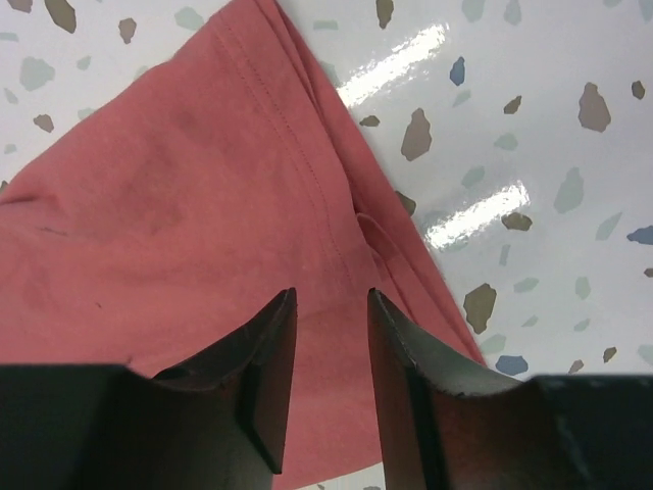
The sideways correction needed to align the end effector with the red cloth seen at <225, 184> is 5 cm left.
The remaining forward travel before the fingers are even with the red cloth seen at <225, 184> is 7 cm.
